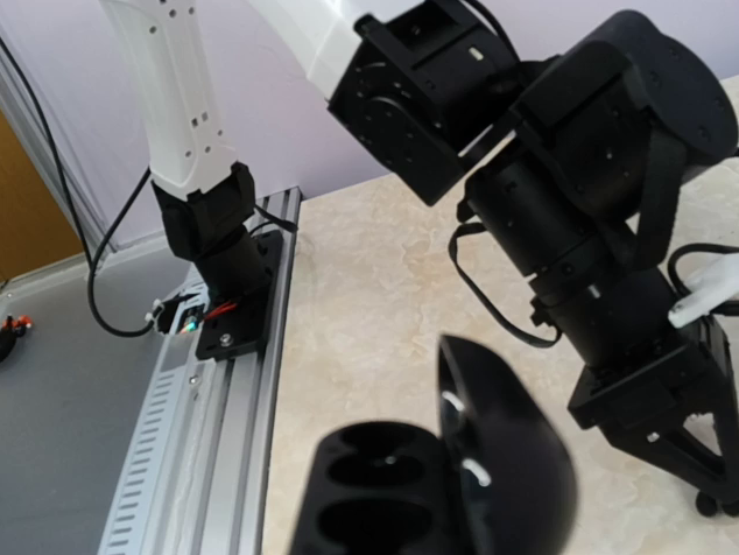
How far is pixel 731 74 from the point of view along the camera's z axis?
2.337ft

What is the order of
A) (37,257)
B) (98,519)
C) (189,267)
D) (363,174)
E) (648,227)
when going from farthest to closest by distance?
(37,257) > (363,174) > (189,267) > (98,519) > (648,227)

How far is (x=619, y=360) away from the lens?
0.857 feet

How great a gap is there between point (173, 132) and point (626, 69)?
0.36m

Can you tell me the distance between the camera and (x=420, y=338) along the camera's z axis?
18.52 inches

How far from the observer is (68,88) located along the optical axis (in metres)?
0.69

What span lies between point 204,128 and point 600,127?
0.35 meters

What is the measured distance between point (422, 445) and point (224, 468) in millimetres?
368

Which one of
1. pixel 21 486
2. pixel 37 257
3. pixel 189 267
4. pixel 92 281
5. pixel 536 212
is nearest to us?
pixel 536 212

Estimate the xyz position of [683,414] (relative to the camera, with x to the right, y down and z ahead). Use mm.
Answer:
(144, 63, 250)

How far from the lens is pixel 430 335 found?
1.538ft

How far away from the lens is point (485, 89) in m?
0.26

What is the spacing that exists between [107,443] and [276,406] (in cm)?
16.2

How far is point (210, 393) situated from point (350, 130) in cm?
29.9

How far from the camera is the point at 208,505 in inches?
15.71

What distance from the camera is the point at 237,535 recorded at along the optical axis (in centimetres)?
37.0

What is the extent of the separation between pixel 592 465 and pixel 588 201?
17.7 centimetres

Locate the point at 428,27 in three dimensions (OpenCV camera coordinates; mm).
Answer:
(28, -117, 266)

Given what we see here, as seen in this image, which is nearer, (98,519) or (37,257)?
(98,519)

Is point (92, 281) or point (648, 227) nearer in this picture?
point (648, 227)

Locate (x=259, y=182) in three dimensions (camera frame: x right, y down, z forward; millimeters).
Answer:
(-149, -129, 792)

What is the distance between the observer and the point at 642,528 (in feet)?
0.95
